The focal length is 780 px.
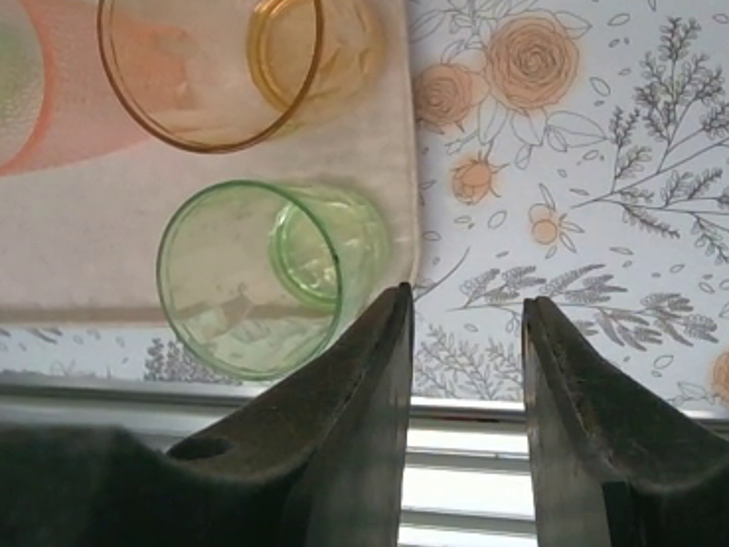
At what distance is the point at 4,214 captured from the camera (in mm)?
420

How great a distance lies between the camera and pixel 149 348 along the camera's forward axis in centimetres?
40.9

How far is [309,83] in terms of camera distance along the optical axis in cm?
25.1

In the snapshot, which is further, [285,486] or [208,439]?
[208,439]

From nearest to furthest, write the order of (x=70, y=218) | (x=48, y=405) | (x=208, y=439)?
(x=208, y=439), (x=70, y=218), (x=48, y=405)

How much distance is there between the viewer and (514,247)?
332 millimetres

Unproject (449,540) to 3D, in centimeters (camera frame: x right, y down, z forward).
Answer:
(4.0, 12.4, 37.1)

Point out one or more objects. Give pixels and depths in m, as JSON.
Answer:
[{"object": "tray", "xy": [38, 275], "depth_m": 0.419}]

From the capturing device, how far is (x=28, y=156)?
0.289 m

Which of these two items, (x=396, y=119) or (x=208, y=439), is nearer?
(x=208, y=439)

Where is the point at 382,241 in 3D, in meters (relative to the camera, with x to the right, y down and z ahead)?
(0.008, -0.014, 0.343)

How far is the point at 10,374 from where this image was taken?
44.3 centimetres

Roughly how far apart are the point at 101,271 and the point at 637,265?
259mm

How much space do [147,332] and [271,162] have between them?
11.2 cm

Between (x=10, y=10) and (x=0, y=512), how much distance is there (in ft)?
0.916

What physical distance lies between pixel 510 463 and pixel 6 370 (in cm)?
27.0

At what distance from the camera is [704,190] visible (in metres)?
0.300

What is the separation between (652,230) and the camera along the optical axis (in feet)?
1.017
